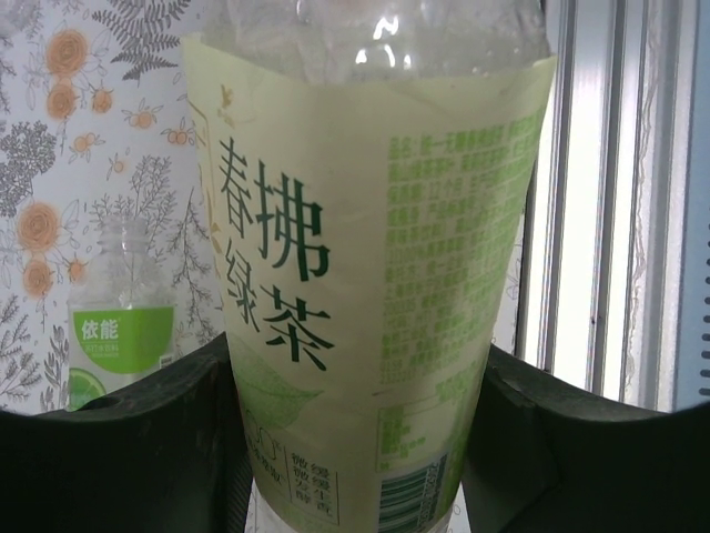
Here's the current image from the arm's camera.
(1) Depth order question: does the surface at column 685, row 347 come after the pale yellow-green label at column 367, row 278 going away from the camera? Return a boolean.
Solution: True
(2) Between the pale yellow-green label at column 367, row 278 and the surface at column 483, row 172, how far is it in millimetres?
Solution: 21 mm.
(3) Can you tell how far the surface at column 510, row 311 is from the camera in millimetres?
Solution: 282 mm.
(4) Checking: how far is the surface at column 276, row 283 from my camera right now in millimetres?
Solution: 68 mm.
(5) From where this photo was taken, how far away is the surface at column 168, row 384 in millimetres?
Solution: 84 mm.
(6) Tell me the distance from the viewpoint to the surface at column 571, row 244. Answer in millimetres.
Solution: 277 mm.
(7) Is the surface at column 483, row 172 less than 140 mm out from the lens? Return a boolean.
Solution: True
(8) Please estimate how far the surface at column 510, row 311 lies from the surface at column 276, row 283. Answer in millimetres.
Solution: 244 mm.
